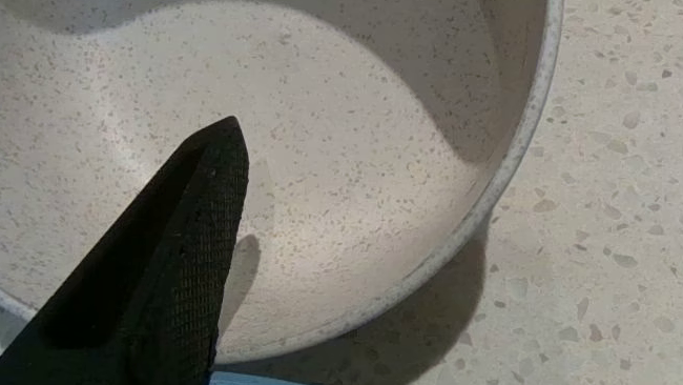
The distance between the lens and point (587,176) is sixteen centimetres.
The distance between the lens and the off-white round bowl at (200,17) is eighteen centimetres.
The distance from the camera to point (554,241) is fifteen centimetres.
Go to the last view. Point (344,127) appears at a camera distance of seventeen centimetres.
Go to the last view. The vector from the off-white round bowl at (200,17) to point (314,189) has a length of five centimetres.
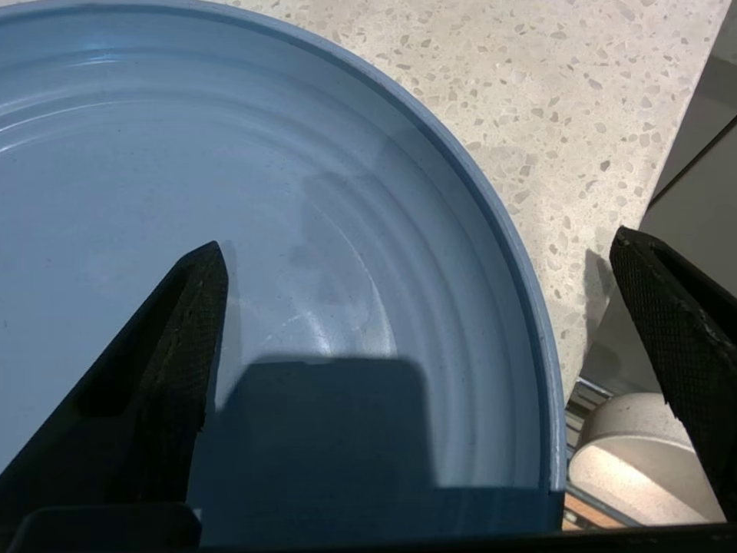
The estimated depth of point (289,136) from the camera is fifteen centimetres.
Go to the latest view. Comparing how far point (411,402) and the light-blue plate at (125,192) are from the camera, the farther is the light-blue plate at (125,192).
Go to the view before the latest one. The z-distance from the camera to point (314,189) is sixteen centimetres.
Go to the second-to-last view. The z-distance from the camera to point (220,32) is eighteen centimetres.
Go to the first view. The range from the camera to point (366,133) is seventeen centimetres.
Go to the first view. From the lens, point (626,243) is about fifteen centimetres away.
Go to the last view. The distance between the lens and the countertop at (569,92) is sixteen centimetres.
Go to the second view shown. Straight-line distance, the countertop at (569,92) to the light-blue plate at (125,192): fourteen centimetres.
